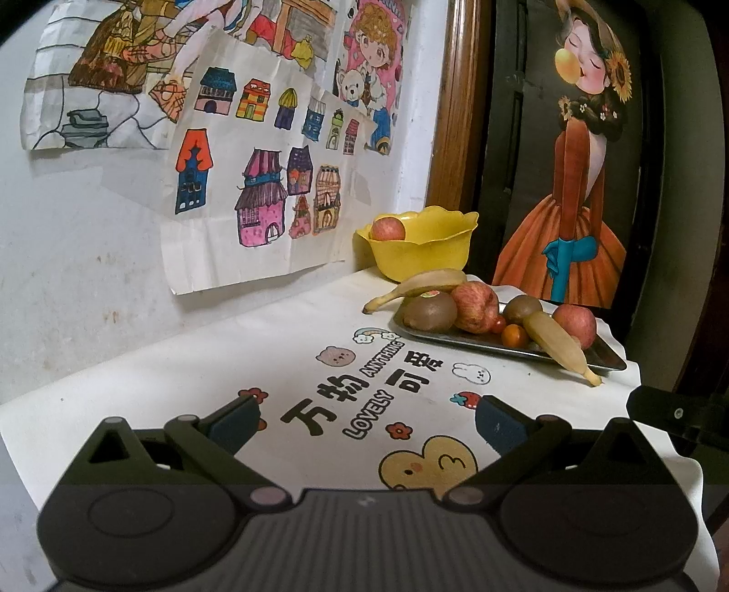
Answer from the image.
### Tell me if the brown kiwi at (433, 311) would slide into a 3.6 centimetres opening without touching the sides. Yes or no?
no

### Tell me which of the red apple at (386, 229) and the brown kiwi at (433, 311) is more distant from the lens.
red apple

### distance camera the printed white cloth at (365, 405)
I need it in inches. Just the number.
9.9

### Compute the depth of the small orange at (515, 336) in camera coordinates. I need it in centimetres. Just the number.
36.9

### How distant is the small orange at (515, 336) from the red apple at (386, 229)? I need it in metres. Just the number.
0.314

